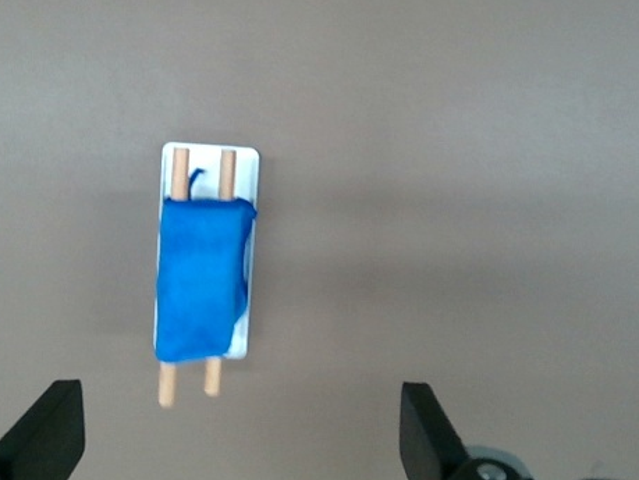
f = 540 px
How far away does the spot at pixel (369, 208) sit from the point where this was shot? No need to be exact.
Depth: 63 centimeters.

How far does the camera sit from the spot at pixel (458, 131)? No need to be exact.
Depth: 63 centimeters.

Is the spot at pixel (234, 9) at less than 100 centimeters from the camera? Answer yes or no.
yes

